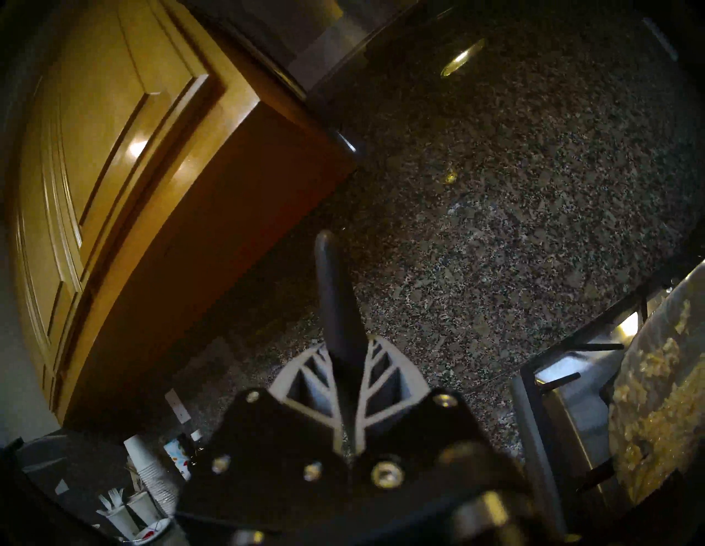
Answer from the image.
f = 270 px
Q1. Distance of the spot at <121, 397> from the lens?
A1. 33.4 inches

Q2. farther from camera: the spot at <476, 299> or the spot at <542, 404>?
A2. The spot at <476, 299>

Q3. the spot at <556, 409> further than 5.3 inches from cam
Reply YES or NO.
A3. YES

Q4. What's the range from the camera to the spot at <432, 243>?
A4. 18.2 inches

